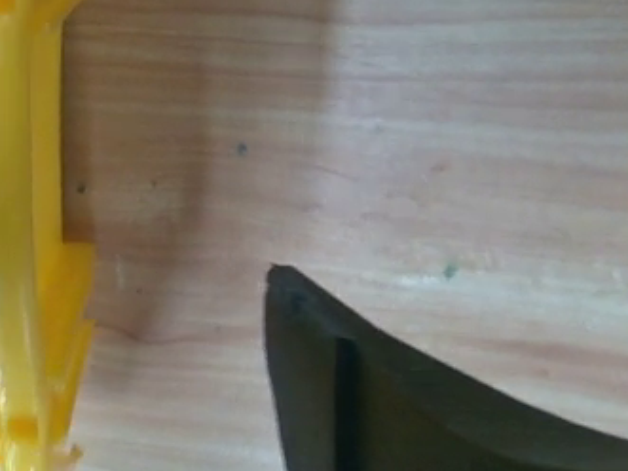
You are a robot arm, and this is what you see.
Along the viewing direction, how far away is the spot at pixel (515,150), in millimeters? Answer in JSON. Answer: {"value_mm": 224}
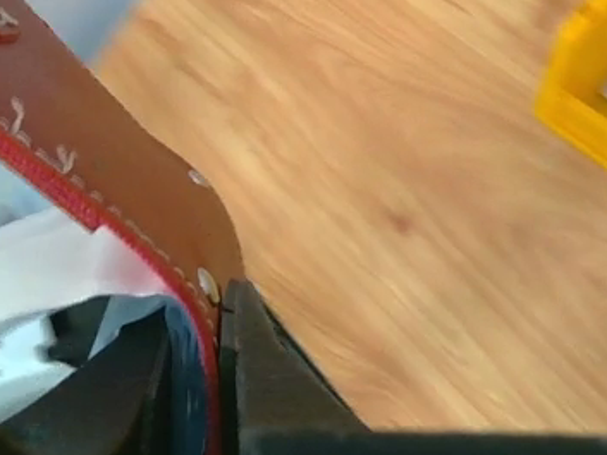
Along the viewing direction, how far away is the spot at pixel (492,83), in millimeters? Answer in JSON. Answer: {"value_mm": 496}
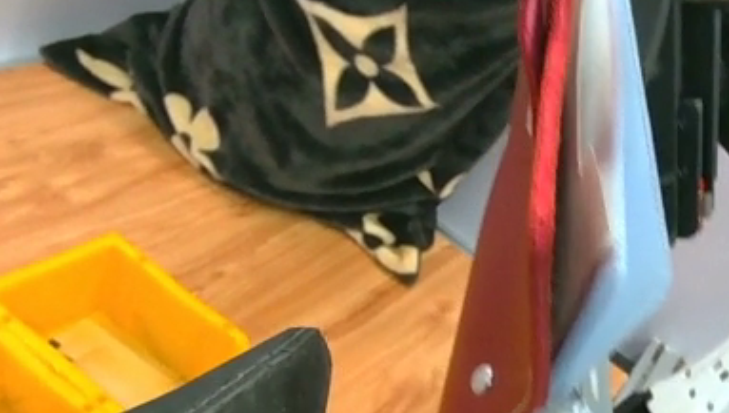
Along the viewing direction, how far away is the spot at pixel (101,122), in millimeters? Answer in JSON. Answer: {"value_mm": 937}
